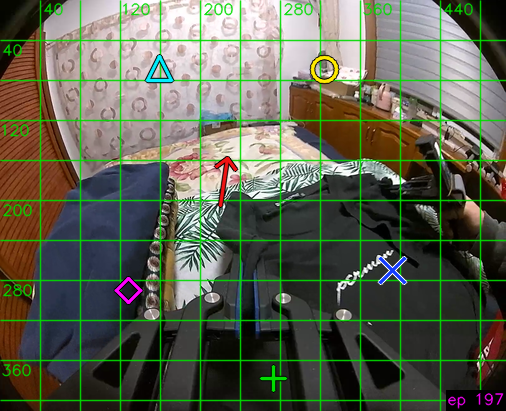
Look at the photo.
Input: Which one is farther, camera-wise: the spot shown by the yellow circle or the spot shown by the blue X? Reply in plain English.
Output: As for the spot shown by the yellow circle and the spot shown by the blue X, the farther away is the spot shown by the yellow circle.
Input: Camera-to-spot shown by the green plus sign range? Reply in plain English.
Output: Along the camera's viewing axis, the spot shown by the green plus sign is 117 mm out.
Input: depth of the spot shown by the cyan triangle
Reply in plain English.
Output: The range from the camera to the spot shown by the cyan triangle is 1212 mm.
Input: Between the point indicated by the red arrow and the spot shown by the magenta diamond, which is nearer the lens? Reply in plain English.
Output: Comparing the spot shown by the magenta diamond and the point indicated by the red arrow, the smaller distance from the camera belongs to the spot shown by the magenta diamond.
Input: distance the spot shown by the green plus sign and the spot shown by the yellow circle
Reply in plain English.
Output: A string stretched from the spot shown by the green plus sign to the spot shown by the yellow circle would measure 2288 mm.
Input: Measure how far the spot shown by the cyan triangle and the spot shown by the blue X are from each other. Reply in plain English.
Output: The actual distance between the spot shown by the cyan triangle and the spot shown by the blue X is close to 1910 mm.
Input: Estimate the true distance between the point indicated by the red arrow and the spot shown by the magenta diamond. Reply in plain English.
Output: The vector from the point indicated by the red arrow to the spot shown by the magenta diamond has a length of 919 mm.
